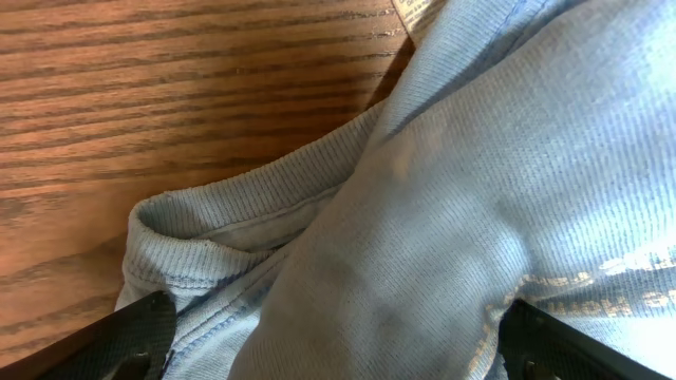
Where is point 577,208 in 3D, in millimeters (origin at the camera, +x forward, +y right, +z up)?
(77, 54, -4)

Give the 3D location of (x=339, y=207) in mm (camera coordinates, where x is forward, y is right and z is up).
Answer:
(84, 0, -4)

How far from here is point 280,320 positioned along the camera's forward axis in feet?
0.277

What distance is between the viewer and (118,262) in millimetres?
99

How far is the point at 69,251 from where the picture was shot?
0.098 meters

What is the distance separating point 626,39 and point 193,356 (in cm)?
13.5

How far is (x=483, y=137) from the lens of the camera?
0.076 metres

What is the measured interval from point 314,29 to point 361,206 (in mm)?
44

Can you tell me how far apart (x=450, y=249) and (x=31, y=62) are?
0.110 meters

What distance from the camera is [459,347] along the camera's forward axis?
85 millimetres

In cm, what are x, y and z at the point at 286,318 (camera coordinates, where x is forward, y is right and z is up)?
(8.4, -1.3, -3.1)

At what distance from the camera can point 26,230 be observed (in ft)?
0.313

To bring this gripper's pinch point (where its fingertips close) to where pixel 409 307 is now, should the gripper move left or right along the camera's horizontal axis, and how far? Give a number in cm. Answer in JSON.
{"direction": "right", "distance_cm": 1.8}

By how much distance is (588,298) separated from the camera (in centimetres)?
8.9

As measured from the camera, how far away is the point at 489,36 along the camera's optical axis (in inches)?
3.19

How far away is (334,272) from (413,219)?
0.89 inches

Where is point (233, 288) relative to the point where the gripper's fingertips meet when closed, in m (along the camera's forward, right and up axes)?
(0.001, -0.029, 0.006)

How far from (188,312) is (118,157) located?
47 millimetres

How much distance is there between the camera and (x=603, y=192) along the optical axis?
2.97 inches

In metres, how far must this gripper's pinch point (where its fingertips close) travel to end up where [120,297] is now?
0.061

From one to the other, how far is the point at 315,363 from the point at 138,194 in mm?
64
